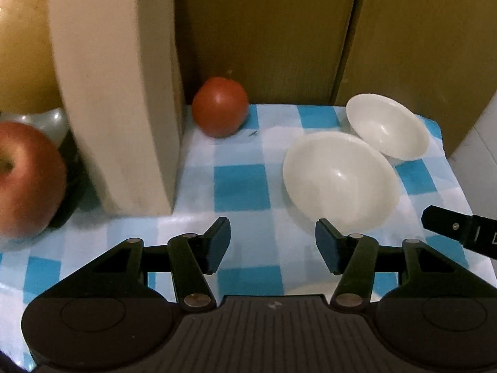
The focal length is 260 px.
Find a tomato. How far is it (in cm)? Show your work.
Pixel: (220, 107)
Edges: (202, 132), (238, 82)
Size in pixels = √((238 − 202)² + (132 − 82)²) = 62 px
Actual size ≈ 6.9 cm
Depth = focal length × actual size ÷ size in pixels = 260 × 6.9 ÷ 62 = 28.9 cm
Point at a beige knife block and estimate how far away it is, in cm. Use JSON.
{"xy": [117, 86], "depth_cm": 14.4}
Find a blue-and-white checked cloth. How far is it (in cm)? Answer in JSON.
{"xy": [241, 186], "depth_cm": 26.1}
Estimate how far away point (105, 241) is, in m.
0.202
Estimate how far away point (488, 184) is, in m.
0.412
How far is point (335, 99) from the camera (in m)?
0.356
